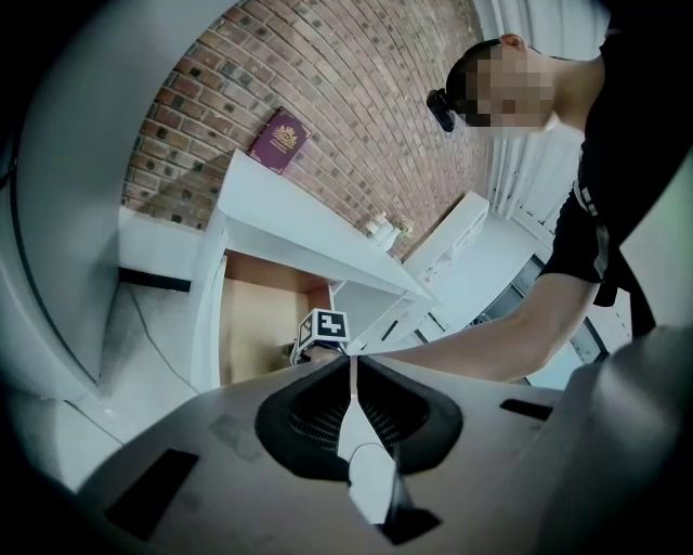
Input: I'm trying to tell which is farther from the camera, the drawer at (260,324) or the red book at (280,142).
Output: the red book
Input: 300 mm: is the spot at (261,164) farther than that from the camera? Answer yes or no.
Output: yes
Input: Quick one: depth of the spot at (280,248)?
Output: 239 mm
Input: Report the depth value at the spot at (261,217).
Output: 186 mm
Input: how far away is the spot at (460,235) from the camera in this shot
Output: 1480 mm
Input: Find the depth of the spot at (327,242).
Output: 323 mm
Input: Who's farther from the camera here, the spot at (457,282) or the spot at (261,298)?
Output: the spot at (457,282)
